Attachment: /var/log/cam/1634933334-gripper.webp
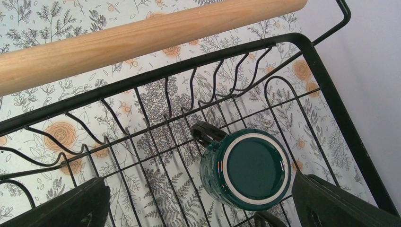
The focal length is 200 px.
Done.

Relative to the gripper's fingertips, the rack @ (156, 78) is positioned 40 millimetres left, 29 millimetres up and 85 millimetres forward.
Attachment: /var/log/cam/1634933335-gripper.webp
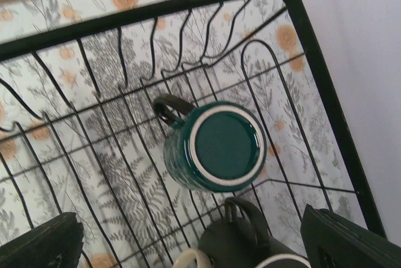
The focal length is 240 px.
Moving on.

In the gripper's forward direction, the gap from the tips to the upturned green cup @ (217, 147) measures 115 millimetres.
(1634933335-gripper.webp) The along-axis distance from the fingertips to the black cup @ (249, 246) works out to 89 millimetres.
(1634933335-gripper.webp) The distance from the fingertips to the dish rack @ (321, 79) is 170 millimetres.
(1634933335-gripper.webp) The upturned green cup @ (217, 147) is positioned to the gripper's right.
